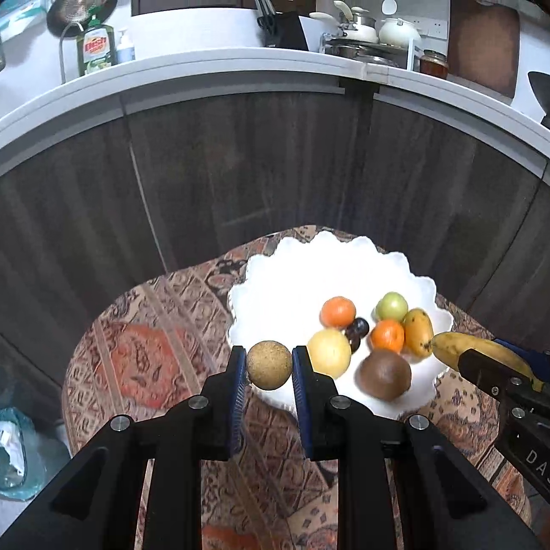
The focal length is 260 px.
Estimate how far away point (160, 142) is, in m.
0.310
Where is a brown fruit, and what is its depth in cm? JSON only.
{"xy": [385, 375], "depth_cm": 24.9}
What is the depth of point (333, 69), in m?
0.327
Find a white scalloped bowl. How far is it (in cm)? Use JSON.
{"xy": [272, 292], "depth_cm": 35.4}
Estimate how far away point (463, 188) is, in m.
0.321
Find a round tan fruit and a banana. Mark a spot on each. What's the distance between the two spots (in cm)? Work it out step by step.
Round tan fruit: at (268, 364), depth ≈ 10.8 cm
Banana: at (483, 351), depth ≈ 11.5 cm
Difference across the image ≈ 13.2 cm
Depth difference = 11.5 − 10.8 = 0.7 cm
Distance = √(difference across the image² + depth difference²) = √(13.2² + 0.7²) = 13.2 cm
